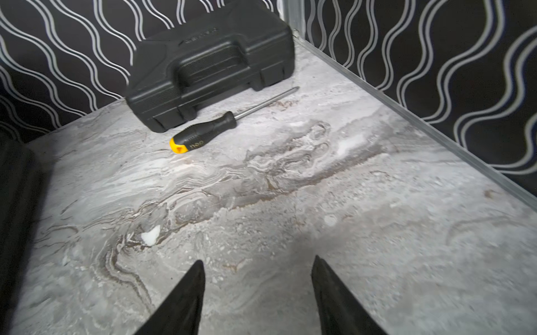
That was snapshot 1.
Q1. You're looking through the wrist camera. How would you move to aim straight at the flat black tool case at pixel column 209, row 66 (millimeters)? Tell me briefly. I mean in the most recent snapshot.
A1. Jog 79 mm left and 86 mm up.

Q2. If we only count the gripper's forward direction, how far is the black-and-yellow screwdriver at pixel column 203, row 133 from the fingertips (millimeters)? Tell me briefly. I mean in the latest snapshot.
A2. It's 168 mm.

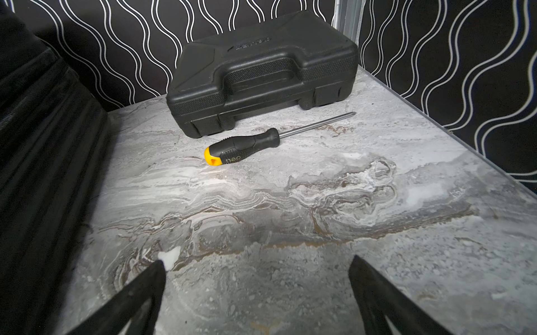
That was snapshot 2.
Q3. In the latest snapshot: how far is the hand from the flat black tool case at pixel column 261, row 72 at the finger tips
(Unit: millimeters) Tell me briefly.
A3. Approximately 225 mm.

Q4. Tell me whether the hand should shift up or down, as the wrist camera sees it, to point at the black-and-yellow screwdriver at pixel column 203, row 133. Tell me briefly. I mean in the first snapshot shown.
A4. Up, toward the black-and-yellow screwdriver at pixel column 203, row 133.

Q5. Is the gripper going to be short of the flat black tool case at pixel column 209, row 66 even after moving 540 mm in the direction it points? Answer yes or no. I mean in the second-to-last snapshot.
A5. no

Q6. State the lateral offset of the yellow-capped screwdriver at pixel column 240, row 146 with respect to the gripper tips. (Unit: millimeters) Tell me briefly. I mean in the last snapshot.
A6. 26 mm left, roughly.

